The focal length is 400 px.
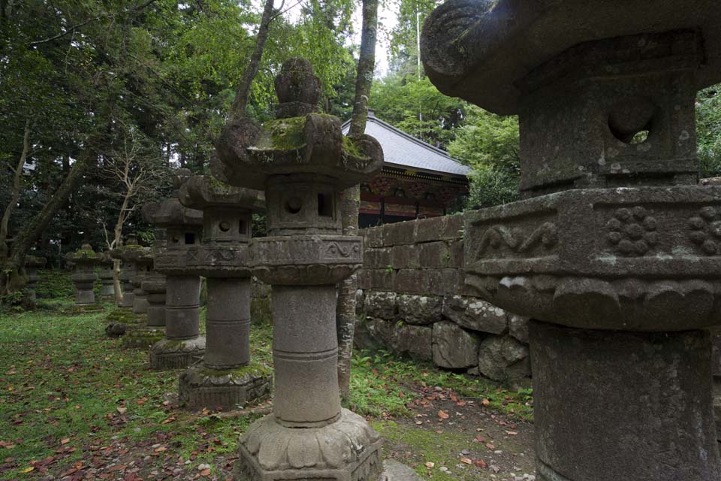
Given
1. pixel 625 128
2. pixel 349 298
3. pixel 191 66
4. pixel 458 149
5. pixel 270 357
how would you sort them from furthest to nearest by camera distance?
1. pixel 458 149
2. pixel 191 66
3. pixel 270 357
4. pixel 349 298
5. pixel 625 128

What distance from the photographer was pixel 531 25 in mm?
1385

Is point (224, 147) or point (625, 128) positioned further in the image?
point (224, 147)

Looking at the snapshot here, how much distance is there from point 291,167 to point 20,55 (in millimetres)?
6196

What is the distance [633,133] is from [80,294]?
17.2m

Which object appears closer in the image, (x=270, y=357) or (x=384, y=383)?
(x=384, y=383)

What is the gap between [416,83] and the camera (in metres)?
18.8

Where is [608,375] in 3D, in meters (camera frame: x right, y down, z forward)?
(0.91, 0.50, 1.48)

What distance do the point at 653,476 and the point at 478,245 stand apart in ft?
3.35

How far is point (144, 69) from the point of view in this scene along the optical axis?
1099 centimetres

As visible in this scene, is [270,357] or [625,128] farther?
[270,357]

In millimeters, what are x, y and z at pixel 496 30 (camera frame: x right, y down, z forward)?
(497, -769, 1474)

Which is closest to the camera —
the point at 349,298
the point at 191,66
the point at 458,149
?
the point at 349,298

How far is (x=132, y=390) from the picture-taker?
5.30 m

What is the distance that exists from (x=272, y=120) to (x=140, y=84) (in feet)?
38.9

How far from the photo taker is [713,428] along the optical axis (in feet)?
5.00

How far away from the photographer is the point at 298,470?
2.75 metres

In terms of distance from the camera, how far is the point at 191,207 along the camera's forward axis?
496cm

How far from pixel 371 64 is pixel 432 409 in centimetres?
404

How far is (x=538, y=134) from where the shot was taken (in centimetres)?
171

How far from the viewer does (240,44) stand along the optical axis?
292 inches

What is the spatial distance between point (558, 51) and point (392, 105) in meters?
20.7

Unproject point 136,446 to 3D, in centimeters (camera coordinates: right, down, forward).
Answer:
(-206, 189, 369)
